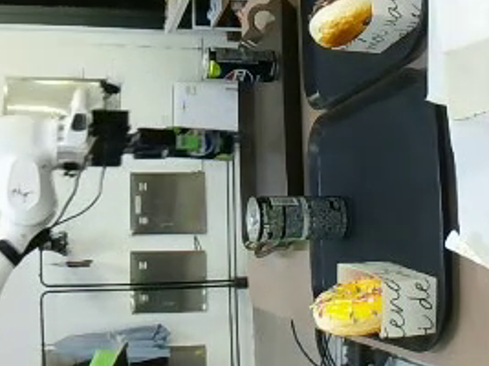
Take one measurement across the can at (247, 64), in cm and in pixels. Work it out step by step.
True size ≈ 11.5 cm
Edge pixels: (204, 64), (277, 64)
Apparent size = 277 - 204 = 73 px
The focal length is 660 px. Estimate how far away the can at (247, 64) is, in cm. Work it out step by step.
Depth = focal length × true size / apparent size = 660 × 11.5 / 73 = 104.0 cm
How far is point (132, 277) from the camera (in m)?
3.499
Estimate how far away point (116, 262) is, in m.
3.479
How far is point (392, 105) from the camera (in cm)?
67.0
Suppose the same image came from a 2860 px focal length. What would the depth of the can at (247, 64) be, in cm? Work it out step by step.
Depth = focal length × true size / apparent size = 2860 × 11.5 / 73 = 450.5 cm
